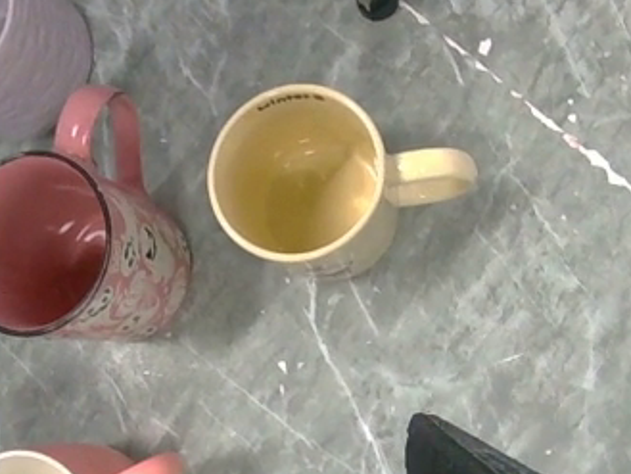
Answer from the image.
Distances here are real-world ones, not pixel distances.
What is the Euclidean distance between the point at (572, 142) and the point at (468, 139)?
5.1 centimetres
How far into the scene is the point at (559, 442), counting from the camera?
39.7 centimetres
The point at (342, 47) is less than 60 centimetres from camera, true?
Yep
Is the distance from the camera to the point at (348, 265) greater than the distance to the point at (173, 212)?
Nope
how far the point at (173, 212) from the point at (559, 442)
24.9 centimetres
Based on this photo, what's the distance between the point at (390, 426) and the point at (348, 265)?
9.5 centimetres
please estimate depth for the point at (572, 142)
42.0 centimetres
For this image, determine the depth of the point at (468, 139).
43.0 centimetres
